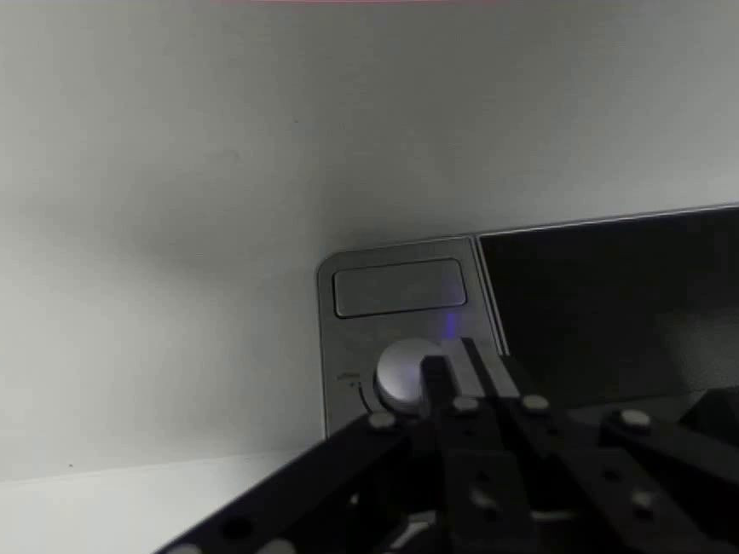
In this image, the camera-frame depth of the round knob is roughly 230 mm.
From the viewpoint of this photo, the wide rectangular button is 266 mm away.
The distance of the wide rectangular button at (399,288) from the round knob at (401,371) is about 49 mm.
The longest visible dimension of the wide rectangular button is 60 mm.
